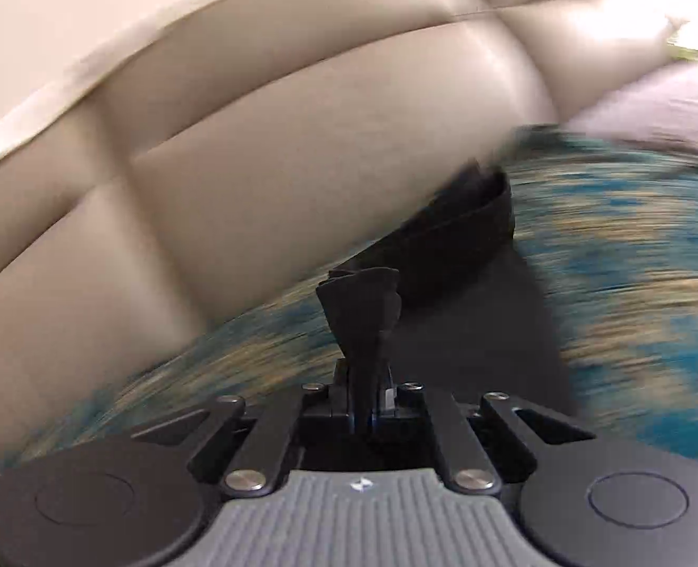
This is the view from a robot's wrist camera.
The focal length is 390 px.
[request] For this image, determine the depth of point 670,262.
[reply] 210 mm, roughly.
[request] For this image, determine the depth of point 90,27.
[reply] 454 mm, roughly.
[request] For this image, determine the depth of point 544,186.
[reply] 386 mm, roughly.
